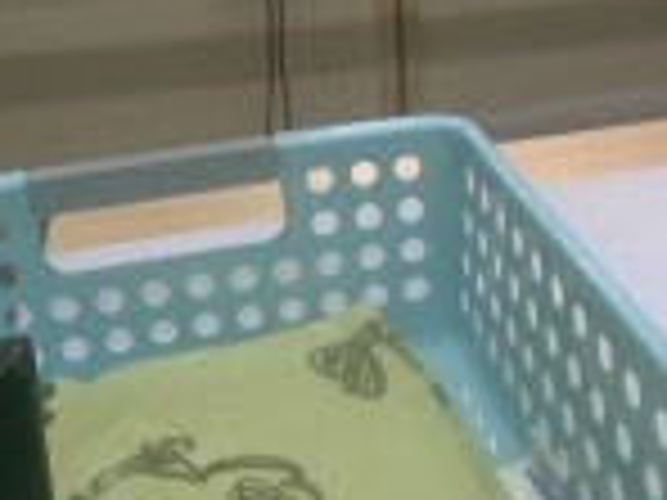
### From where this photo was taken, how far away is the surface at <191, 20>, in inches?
56.6 inches

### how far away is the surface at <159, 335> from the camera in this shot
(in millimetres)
343 millimetres

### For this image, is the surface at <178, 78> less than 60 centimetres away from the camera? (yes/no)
no

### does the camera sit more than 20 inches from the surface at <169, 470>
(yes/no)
no

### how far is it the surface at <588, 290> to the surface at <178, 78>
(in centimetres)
129.0 centimetres

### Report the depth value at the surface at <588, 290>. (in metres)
0.238 metres

